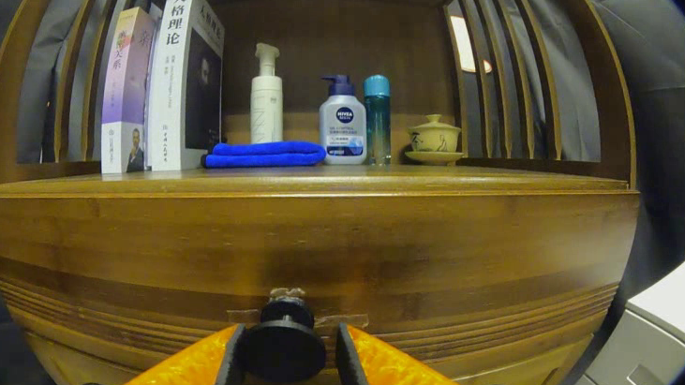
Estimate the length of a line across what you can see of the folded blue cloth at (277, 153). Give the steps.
Actual size ≈ 13.6 cm
Edge pixels: (205, 156), (326, 152)
Size in pixels = √((326 - 205)² + (156 - 152)²) = 121 px
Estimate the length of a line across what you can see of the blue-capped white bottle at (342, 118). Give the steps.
Actual size ≈ 6.1 cm
Edge pixels: (319, 120), (365, 118)
Size in pixels = √((365 - 319)² + (120 - 118)²) = 46 px
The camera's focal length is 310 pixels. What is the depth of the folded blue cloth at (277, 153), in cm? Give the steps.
Depth = focal length · actual size / size in pixels = 310 · 13.6 / 121 = 34.8 cm
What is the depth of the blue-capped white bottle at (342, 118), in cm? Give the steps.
Depth = focal length · actual size / size in pixels = 310 · 6.1 / 46 = 41.1 cm
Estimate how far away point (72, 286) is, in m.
0.16
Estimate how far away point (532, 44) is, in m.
0.23
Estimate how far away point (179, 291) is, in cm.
15.6
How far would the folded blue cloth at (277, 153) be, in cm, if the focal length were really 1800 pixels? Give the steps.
Depth = focal length · actual size / size in pixels = 1800 · 13.6 / 121 = 202.3 cm
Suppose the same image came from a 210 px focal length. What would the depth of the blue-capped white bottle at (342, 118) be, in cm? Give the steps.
Depth = focal length · actual size / size in pixels = 210 · 6.1 / 46 = 27.8 cm
